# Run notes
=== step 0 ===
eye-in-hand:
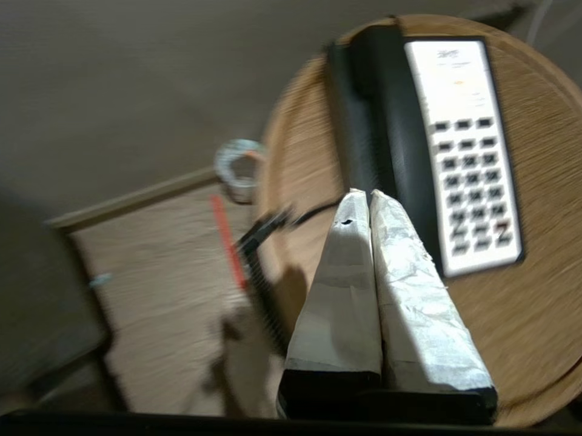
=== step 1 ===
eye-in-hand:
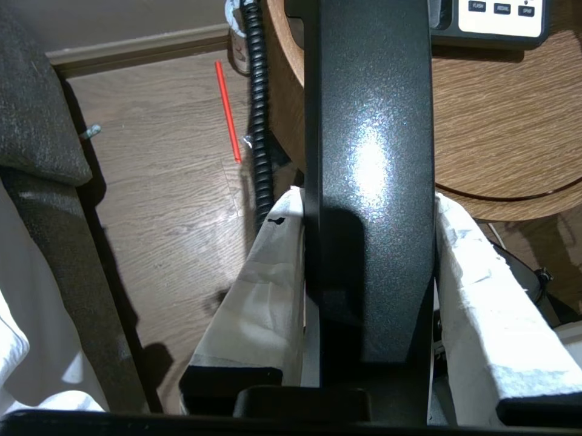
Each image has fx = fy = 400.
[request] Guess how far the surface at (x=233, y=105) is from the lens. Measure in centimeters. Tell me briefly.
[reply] About 89.5 cm from the camera.
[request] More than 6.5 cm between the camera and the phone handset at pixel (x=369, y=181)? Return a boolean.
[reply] True
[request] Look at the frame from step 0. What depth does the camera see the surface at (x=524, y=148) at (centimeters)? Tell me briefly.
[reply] Roughly 37.5 cm.
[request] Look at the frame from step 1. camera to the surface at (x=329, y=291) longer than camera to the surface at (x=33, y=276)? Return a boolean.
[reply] False
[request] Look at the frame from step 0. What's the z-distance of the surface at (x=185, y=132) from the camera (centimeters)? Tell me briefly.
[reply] Close to 64.7 cm.
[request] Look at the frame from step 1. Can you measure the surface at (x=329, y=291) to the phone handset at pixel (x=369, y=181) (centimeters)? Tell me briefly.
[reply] Straight line: 2.7 cm.
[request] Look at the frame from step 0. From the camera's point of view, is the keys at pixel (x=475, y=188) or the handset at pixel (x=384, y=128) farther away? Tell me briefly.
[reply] The keys lies farther out.
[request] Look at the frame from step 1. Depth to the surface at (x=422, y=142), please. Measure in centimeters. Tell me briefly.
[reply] Somewhere near 9.1 cm.
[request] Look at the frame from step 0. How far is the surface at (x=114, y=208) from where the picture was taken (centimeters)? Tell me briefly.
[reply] Somewhere near 86.0 cm.
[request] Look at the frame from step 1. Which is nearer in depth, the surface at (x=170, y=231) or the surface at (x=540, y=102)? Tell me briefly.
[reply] The surface at (x=540, y=102), by the look of it.
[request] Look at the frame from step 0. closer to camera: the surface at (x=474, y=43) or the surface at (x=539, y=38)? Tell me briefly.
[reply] Pretty sure it's the surface at (x=474, y=43).
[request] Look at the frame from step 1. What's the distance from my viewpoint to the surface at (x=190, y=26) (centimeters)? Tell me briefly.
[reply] Around 80.3 cm.
